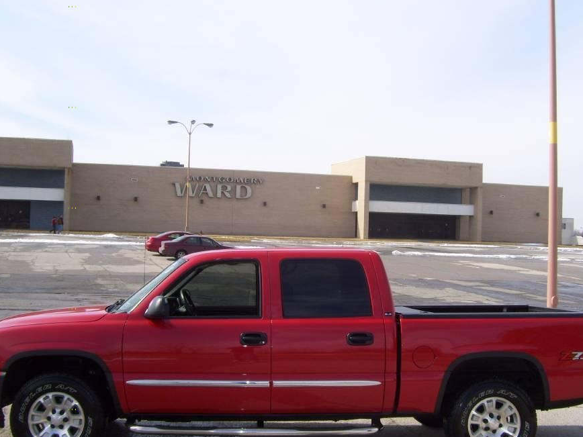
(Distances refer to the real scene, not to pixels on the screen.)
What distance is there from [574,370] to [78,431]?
4161 millimetres

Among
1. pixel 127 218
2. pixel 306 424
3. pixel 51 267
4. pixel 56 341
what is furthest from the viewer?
pixel 127 218

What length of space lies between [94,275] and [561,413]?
17031 mm

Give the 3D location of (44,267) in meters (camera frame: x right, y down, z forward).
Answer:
(-9.39, 1.87, 22.50)

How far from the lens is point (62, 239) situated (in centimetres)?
3924

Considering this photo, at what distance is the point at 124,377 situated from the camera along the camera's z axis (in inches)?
185

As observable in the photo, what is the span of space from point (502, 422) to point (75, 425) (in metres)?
3.53

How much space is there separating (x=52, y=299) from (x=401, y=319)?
1221 cm

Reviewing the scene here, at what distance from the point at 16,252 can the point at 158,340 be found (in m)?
26.9

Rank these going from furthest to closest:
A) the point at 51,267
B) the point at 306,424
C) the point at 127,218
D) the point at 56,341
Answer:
the point at 127,218 → the point at 51,267 → the point at 306,424 → the point at 56,341

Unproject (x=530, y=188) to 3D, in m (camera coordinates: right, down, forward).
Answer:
(28.96, -3.56, 73.07)

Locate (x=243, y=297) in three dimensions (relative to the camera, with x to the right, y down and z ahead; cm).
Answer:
(-41, 68, 508)

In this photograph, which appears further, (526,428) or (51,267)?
(51,267)

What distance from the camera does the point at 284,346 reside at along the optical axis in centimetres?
476

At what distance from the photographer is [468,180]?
66113 mm

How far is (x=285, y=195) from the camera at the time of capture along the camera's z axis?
6378cm

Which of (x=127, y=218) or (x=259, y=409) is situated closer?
(x=259, y=409)

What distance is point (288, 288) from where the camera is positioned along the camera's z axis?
498 cm

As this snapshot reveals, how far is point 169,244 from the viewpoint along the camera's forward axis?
28.7 metres

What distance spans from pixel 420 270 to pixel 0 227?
1807 inches

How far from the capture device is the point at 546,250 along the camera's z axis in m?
51.7

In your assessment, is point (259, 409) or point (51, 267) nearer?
point (259, 409)

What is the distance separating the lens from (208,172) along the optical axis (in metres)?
61.6
